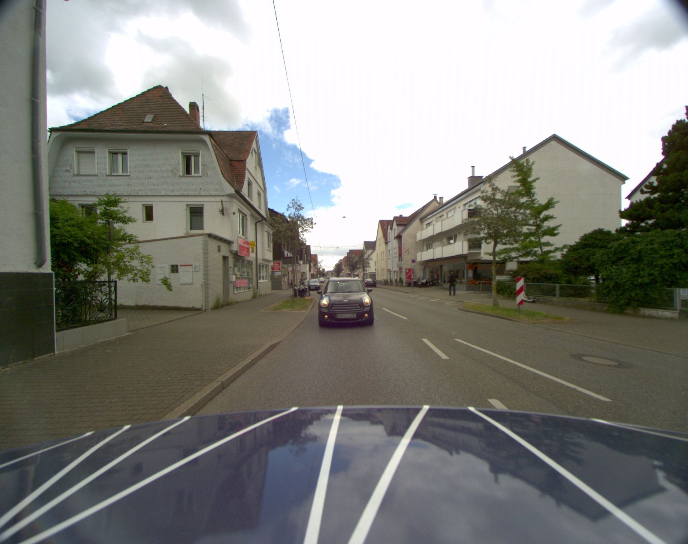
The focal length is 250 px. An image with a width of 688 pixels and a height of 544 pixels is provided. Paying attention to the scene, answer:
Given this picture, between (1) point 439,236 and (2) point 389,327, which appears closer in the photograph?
(2) point 389,327

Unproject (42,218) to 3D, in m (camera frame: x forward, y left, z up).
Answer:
(4.61, 5.52, 0.97)

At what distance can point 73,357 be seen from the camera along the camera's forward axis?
202 inches

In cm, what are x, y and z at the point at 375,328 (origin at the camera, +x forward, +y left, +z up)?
(808, -100, -181)

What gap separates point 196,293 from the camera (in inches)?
459

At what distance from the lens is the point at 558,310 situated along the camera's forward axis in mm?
10917

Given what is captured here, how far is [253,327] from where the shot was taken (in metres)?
8.54

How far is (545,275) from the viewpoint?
14889 millimetres

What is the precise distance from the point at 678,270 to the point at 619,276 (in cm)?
129

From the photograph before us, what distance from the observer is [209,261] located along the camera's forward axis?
449 inches

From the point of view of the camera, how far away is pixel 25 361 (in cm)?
428

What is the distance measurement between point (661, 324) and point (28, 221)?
15.5m

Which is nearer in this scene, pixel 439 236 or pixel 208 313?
pixel 208 313

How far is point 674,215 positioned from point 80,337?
60.3 feet

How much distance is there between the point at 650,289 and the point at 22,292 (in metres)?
16.1

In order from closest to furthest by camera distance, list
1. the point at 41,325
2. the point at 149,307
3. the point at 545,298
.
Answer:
the point at 41,325, the point at 149,307, the point at 545,298

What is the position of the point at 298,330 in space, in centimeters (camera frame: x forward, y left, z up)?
(825, 149, -190)

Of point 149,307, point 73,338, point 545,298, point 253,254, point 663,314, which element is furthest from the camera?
point 253,254

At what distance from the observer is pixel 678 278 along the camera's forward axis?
824cm

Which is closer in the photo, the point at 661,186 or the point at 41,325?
the point at 41,325

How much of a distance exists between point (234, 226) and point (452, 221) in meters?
19.9

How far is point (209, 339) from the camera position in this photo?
6.84m

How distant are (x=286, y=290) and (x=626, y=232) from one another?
27432 millimetres
